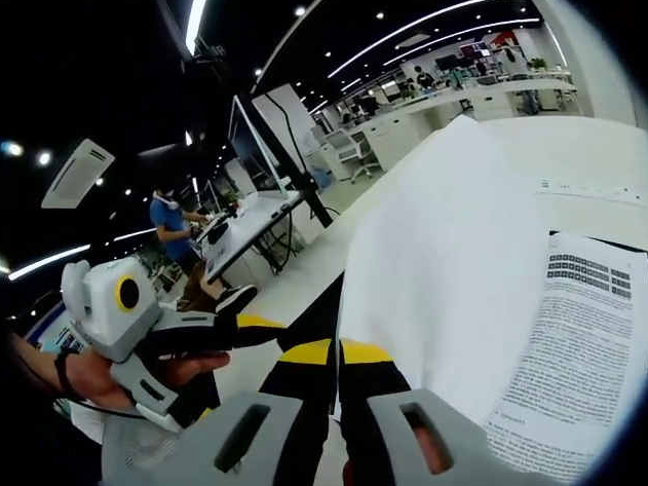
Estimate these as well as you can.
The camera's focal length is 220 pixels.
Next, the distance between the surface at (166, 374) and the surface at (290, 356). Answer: 164 mm
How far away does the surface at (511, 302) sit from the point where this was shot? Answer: 154 mm
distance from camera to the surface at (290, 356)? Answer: 89 mm
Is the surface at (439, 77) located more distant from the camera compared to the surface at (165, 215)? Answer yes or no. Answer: Yes
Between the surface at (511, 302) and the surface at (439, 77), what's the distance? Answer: 5819 mm
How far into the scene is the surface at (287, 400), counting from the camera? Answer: 56 mm
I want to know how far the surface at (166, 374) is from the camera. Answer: 139 mm
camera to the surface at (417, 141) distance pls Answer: 2071 mm
